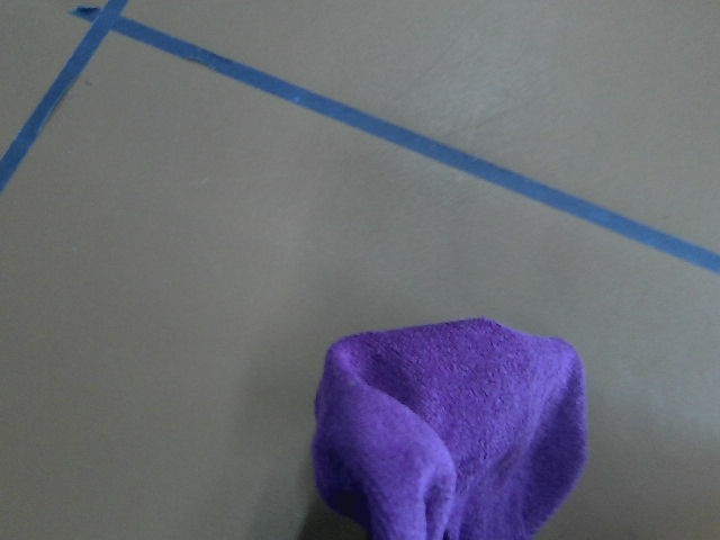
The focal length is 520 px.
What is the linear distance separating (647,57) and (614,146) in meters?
0.06

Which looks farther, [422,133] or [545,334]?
[422,133]

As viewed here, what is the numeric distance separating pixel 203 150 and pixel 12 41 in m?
0.12

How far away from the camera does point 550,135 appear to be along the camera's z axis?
0.28 metres

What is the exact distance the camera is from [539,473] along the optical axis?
21.7cm

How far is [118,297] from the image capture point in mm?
243

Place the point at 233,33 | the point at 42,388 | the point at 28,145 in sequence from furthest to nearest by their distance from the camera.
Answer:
1. the point at 233,33
2. the point at 28,145
3. the point at 42,388

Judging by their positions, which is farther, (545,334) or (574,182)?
(574,182)

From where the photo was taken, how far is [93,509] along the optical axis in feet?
0.72

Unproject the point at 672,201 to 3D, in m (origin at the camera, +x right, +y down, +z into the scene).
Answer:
(0.163, -0.035, 0.272)

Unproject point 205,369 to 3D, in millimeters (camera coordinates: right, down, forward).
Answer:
(-71, 46, 237)

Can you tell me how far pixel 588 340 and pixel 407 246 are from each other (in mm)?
98

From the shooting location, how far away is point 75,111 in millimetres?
265

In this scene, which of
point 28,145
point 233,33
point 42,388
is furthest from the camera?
point 233,33

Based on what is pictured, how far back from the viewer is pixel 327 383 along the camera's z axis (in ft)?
0.65

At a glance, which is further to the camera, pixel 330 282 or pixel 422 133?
pixel 422 133

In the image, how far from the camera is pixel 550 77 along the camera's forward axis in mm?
287

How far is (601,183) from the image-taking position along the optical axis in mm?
272

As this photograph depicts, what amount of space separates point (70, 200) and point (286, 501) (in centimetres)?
17.5

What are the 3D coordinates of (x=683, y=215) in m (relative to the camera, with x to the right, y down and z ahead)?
(0.168, -0.028, 0.271)

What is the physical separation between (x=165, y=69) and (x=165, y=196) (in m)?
0.07

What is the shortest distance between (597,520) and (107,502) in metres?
0.21

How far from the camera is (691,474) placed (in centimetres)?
23.8
